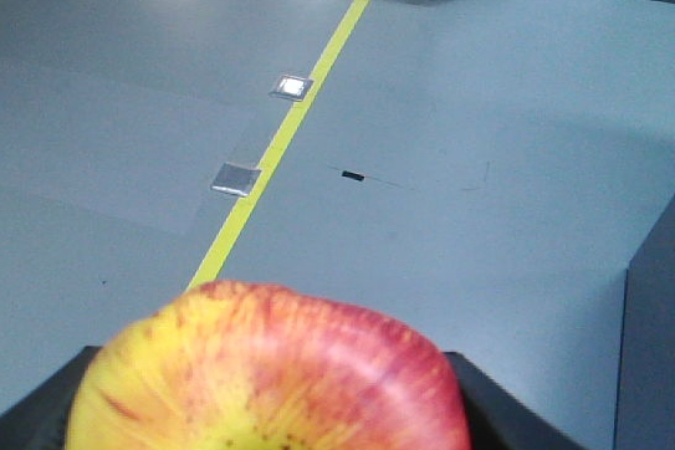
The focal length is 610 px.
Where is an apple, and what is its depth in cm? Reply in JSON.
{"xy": [259, 420], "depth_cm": 9.3}
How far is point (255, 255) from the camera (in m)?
1.593
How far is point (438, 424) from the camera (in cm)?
9.6
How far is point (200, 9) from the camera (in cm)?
236.0
